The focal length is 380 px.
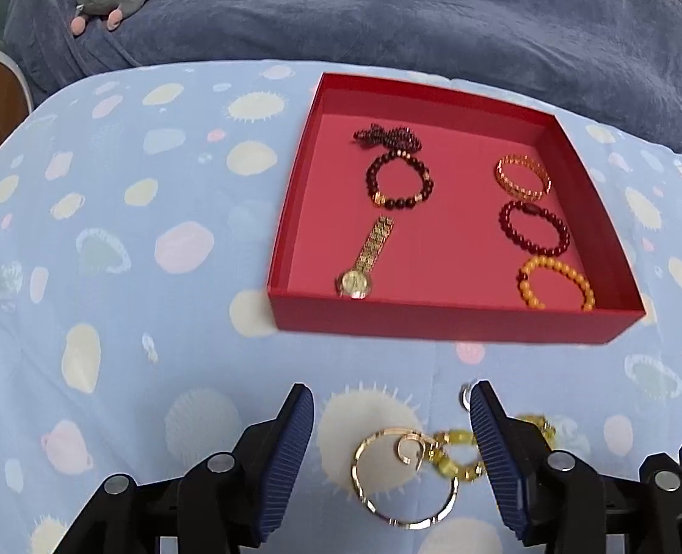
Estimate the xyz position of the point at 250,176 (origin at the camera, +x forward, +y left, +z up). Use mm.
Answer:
(302, 77, 84)

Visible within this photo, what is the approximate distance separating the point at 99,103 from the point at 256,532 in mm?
518

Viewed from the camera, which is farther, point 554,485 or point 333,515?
point 333,515

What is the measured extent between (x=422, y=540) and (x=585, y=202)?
0.286 meters

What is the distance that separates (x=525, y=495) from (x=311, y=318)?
15.7 cm

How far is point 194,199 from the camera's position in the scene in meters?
0.286

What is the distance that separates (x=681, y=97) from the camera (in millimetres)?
724

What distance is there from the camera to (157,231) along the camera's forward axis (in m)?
0.267

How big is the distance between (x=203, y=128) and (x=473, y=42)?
0.692 meters

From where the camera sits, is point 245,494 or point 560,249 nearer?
point 245,494

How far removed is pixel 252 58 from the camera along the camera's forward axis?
2.462 feet

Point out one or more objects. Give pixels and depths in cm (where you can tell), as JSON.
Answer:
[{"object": "gold bangle", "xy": [405, 475]}, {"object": "red tray", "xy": [450, 316], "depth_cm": 19.7}, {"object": "yellow bead bracelet", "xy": [457, 457]}, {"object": "gold watch", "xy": [365, 262], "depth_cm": 25.4}]

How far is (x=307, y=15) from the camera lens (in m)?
0.705

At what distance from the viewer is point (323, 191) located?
0.294 metres

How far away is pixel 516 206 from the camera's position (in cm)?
29.6

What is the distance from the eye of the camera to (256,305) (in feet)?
0.774

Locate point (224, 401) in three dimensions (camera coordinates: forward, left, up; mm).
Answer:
(201, 68, -70)

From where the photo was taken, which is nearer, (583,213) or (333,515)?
(333,515)
